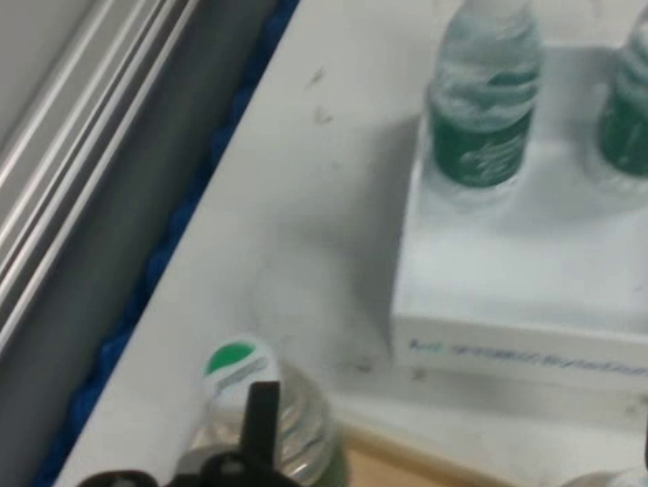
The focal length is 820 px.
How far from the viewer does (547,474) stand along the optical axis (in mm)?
477

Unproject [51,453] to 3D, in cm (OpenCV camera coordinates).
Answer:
(-25.0, 19.3, 76.1)

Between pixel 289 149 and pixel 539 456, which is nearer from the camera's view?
pixel 539 456

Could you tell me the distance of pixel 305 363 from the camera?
0.527 metres

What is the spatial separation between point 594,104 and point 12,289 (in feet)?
1.485

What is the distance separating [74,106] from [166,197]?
0.613 ft

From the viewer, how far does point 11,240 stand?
65.2cm

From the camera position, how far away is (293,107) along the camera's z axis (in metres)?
0.624

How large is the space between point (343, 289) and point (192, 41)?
0.415 m

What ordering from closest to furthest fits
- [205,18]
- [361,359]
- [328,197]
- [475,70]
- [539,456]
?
[475,70] < [539,456] < [361,359] < [328,197] < [205,18]

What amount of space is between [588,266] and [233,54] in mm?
555

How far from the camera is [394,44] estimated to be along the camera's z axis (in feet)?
2.101

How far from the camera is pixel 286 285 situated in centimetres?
55.5

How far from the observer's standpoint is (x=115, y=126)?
72.2 cm

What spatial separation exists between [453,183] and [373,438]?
0.170m

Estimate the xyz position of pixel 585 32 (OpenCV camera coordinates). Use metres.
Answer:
(0.195, -0.157, 0.624)

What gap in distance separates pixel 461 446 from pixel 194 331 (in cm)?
18.7

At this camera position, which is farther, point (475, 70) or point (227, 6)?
point (227, 6)

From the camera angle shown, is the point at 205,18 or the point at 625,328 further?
the point at 205,18

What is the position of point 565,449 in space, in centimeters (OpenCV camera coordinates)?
(14.0, 12.0, 48.3)

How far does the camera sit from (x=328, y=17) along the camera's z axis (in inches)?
26.05

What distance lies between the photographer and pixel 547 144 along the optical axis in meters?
0.580

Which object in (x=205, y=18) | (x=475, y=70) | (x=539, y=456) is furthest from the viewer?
(x=205, y=18)
